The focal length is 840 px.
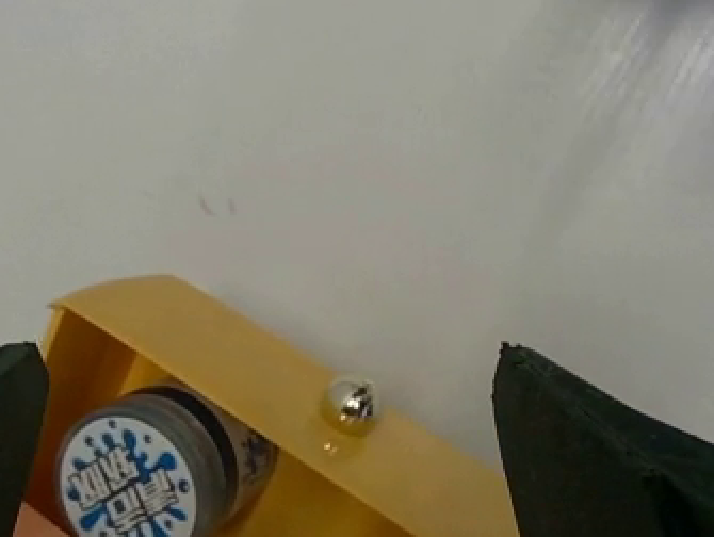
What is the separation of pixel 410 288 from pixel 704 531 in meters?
0.361

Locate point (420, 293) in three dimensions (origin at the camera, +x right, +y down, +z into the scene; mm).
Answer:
(32, 13, 436)

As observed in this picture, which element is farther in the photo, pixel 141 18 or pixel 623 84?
pixel 141 18

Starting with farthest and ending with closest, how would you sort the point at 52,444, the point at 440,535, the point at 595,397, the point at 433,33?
the point at 433,33, the point at 52,444, the point at 440,535, the point at 595,397

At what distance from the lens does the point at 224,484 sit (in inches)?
12.19

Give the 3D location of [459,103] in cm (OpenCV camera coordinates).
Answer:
(5.0, -8.2, 42.1)

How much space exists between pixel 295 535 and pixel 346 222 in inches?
6.47

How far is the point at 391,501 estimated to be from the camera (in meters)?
0.274

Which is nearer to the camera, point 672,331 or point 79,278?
point 672,331

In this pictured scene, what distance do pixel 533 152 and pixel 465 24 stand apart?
7.2cm

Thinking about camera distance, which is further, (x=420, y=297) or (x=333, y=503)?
(x=420, y=297)

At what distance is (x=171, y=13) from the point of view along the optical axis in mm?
462

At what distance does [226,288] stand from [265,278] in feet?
0.080

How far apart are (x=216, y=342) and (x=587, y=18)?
9.14 inches

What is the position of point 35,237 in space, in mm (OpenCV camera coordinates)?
(-199, -19, 503)

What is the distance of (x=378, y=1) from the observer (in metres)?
0.427

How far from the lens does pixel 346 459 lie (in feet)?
0.940

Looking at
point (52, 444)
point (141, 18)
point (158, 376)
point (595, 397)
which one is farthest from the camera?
point (141, 18)

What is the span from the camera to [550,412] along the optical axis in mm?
120

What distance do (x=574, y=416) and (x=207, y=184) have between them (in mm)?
379

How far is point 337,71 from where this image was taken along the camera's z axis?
437 millimetres

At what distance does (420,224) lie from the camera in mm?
432

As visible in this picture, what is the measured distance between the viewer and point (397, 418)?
336 millimetres
